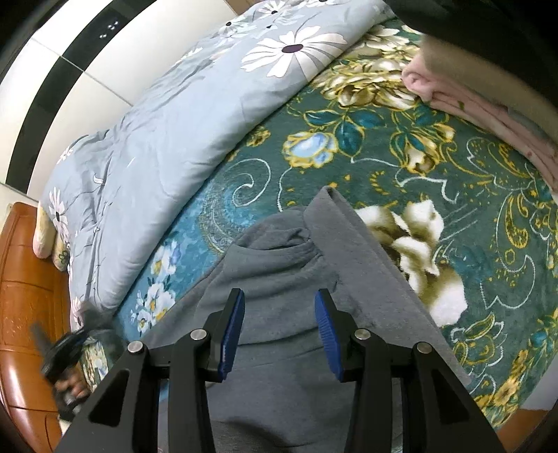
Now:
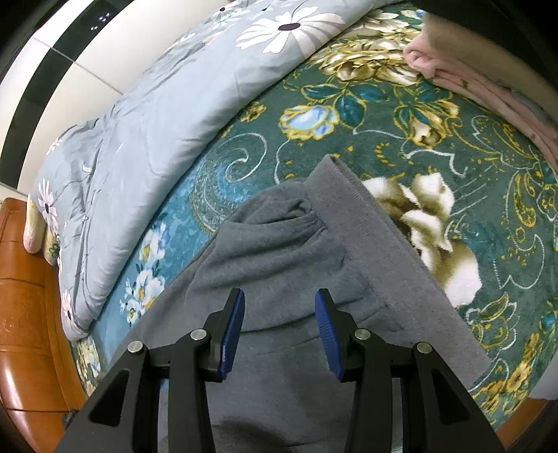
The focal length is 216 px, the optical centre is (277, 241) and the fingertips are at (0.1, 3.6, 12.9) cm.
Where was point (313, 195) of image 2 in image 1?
[311, 225]
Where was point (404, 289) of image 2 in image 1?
[389, 311]
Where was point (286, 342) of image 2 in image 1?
[284, 354]
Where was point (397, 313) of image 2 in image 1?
[382, 332]
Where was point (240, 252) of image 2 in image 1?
[245, 275]
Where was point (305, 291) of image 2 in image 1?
[301, 310]
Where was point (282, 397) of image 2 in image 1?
[281, 402]
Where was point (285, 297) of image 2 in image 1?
[283, 314]
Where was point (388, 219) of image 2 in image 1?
[379, 247]
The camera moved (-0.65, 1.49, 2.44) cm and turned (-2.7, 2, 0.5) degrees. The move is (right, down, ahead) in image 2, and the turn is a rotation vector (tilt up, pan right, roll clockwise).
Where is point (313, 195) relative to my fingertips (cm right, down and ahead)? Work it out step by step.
Match in image 1: (311, 225)
Lens distortion: small
Corrected for the turn = (311, 225) rotated by (2.7, -2, -0.5) degrees = (303, 215)
Disparity in y = 215 - 195 = 20 px
Pixels from centre = 215 - 241 = -26 px
Depth = (focal length * move down - pixels from centre * move ahead) / disparity = (216 * 1.49 - (-26) * 2.44) / 20 = (321.84 - (-63.44)) / 20 = 385.28 / 20 = 19.3 cm
Right of the camera ~ 3.3 cm
Down from the camera ~ -4.2 cm
Offset = (right, down, depth) - fingertips = (3.3, -4.2, 19.3) - (0.1, 3.6, 12.9) = (3.2, -7.8, 6.4) cm
Between the fingers? no
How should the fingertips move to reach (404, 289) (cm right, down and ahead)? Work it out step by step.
Match in image 1: (389, 311)
Lens distortion: noticeable, but triangulation still works here
Corrected for the turn = (389, 311) rotated by (2.7, -2, -0.5) degrees = (379, 298)
Disparity in x = 379 - 404 = -25 px
Pixels from centre = 379 - 277 = 102 px
Depth = (focal length * move right - pixels from centre * move ahead) / disparity = (216 * (-0.65) - 102 * 2.44) / (-25) = (-140.4 - 248.88) / (-25) = -389.28 / (-25) = 15.6 cm
Right of the camera ~ 10.6 cm
Down from the camera ~ 4.0 cm
Offset = (right, down, depth) - fingertips = (10.6, 4.0, 15.6) - (0.1, 3.6, 12.9) = (10.5, 0.4, 2.7) cm
Between the fingers? no
